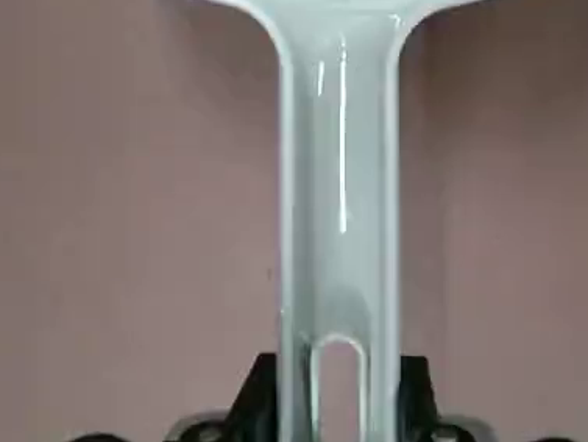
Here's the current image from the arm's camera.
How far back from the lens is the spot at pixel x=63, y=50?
11.5 inches
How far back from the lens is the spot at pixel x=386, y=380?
5.6 inches
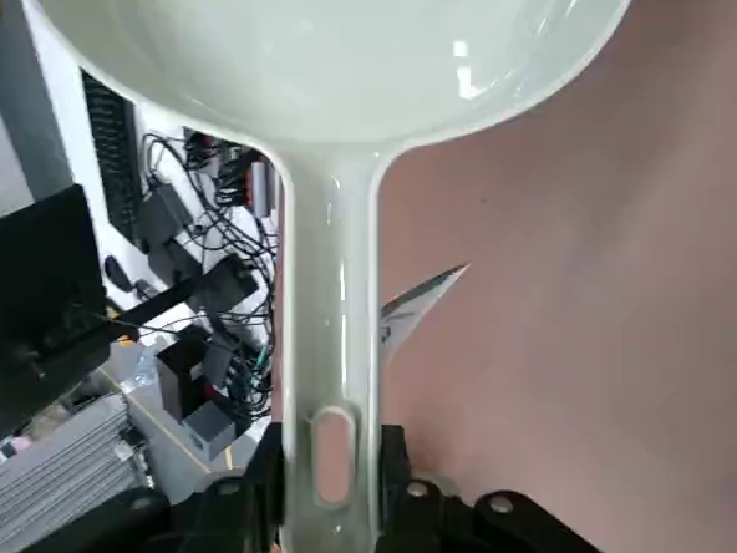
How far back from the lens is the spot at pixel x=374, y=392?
5.7 inches
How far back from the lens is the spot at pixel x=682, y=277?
16.9 inches
